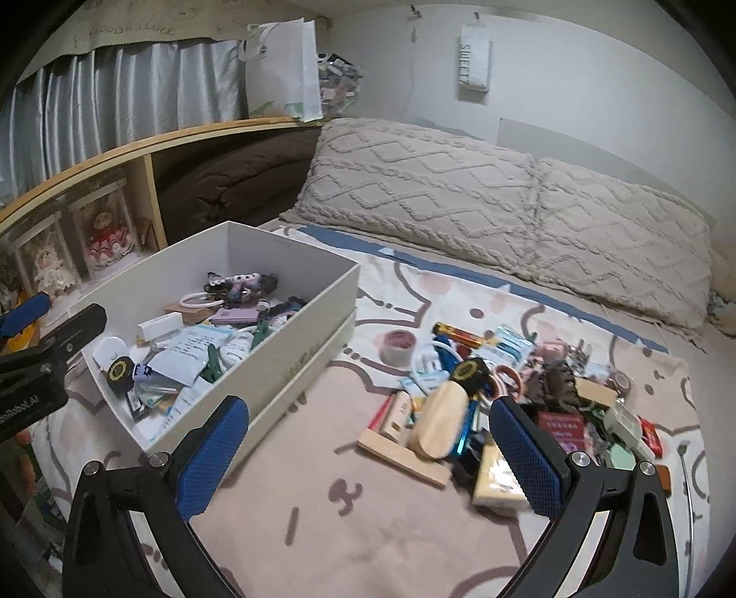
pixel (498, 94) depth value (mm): 787
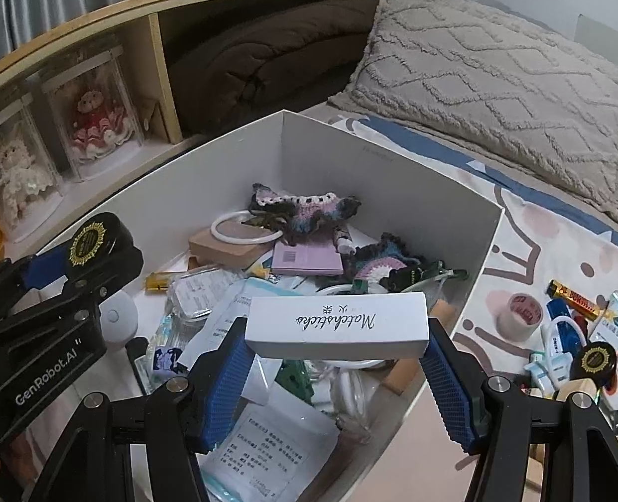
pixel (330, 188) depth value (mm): 348
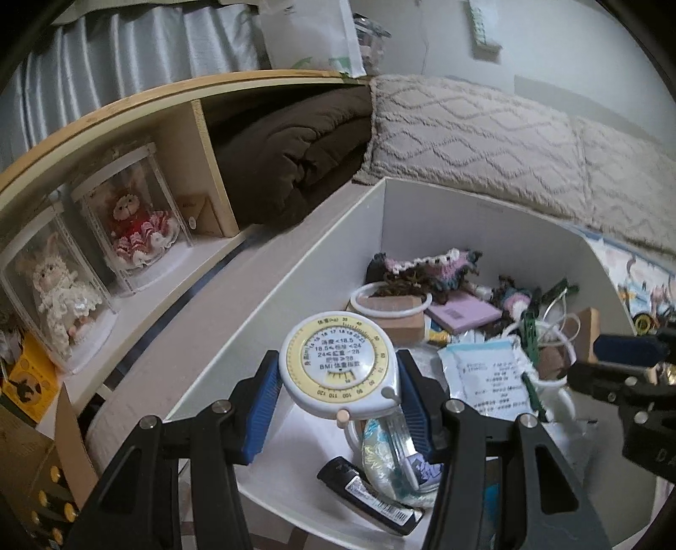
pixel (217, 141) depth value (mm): 443
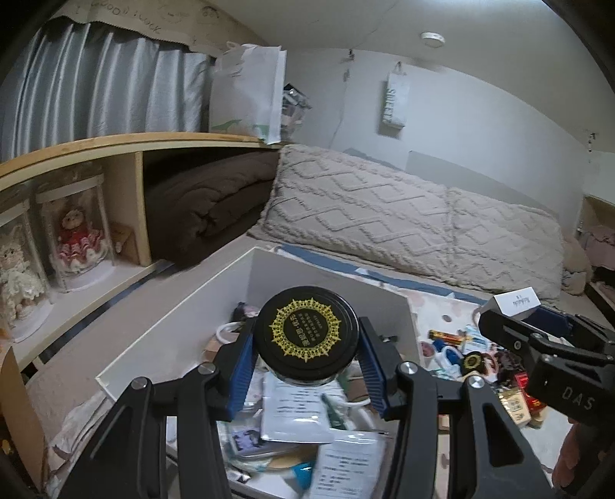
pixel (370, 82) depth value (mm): 944
